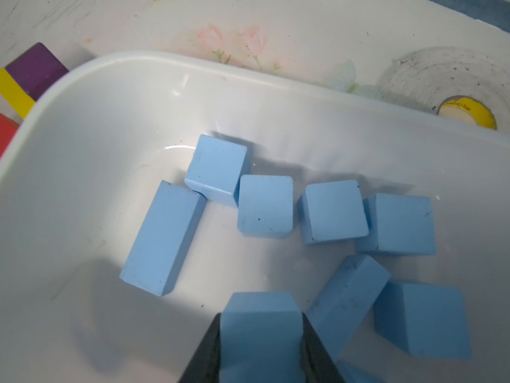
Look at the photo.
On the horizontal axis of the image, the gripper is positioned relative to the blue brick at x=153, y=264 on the right.
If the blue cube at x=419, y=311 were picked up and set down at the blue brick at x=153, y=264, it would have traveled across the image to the left.
